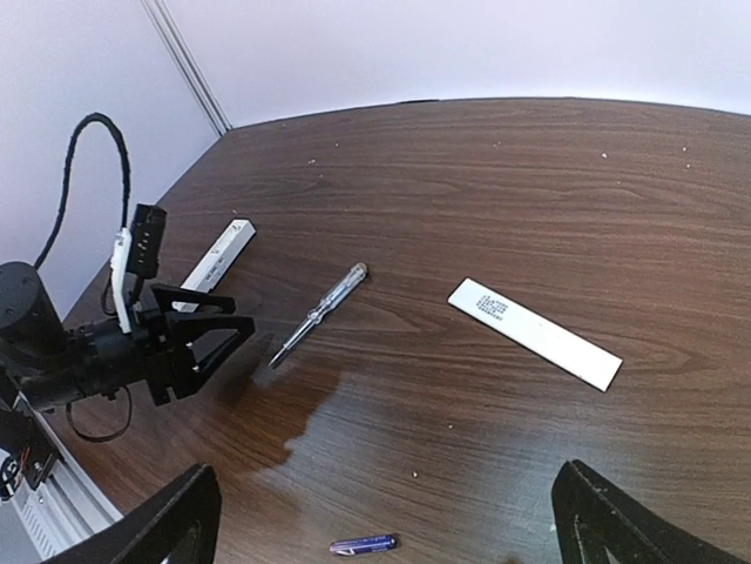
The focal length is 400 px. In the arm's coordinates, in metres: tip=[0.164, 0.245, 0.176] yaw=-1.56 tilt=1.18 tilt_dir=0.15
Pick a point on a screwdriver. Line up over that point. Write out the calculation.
Screwdriver: pixel (356, 275)
Spot straight below the gripper: (473, 539)
Gap right in the image: about -0.080 m
Gap up in the image: about 0.241 m
Image right, in the arm's axes = (cos(yaw), sin(yaw)) = (cos(-1.56), sin(-1.56)) = (0.011, -1.000)
Image up, in the arm's axes = (-sin(yaw), cos(yaw)) = (1.000, 0.011)
Move = gap right * image right + gap up * image up = -0.080 * (0.011, -1.000) + 0.241 * (1.000, 0.011) = (0.240, 0.083) m
New position = tip + move = (0.164, 0.245) + (0.240, 0.083) = (0.404, 0.328) m
Distance to move = sqrt(0.240^2 + 0.083^2) = 0.254 m
Already lined up (within 0.02 m)? 0.254 >= 0.02, so no
